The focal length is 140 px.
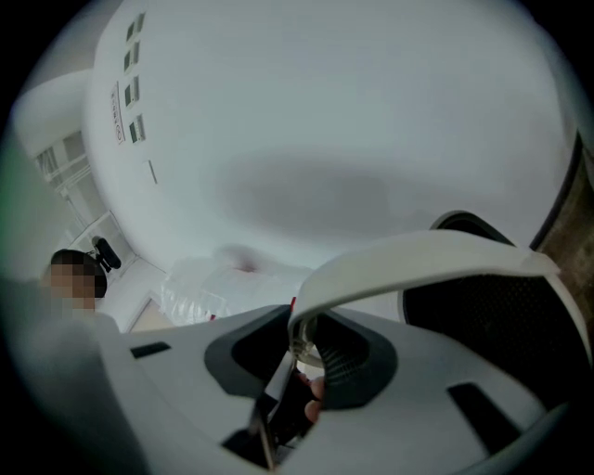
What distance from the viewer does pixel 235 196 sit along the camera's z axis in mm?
301

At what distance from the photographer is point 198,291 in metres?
0.316

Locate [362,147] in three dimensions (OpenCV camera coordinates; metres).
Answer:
(0.096, -0.137, 0.187)

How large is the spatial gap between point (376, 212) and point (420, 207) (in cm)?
9.0

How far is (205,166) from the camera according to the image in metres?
0.263

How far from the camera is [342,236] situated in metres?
0.303

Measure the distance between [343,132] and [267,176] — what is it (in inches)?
6.11

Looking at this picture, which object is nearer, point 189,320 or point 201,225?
point 189,320

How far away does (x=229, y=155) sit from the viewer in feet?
0.782

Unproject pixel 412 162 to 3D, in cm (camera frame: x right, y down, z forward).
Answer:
(18.1, -11.9, 17.6)

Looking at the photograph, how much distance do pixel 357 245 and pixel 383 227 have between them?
2.82 inches

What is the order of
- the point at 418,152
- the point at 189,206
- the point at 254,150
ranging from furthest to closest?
1. the point at 189,206
2. the point at 254,150
3. the point at 418,152

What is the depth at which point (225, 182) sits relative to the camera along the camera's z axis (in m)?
0.281

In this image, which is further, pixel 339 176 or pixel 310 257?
pixel 310 257

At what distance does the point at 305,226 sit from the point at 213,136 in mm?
271

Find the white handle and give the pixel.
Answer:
[423,262]

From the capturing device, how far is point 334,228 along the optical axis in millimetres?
297

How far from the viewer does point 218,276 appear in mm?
351
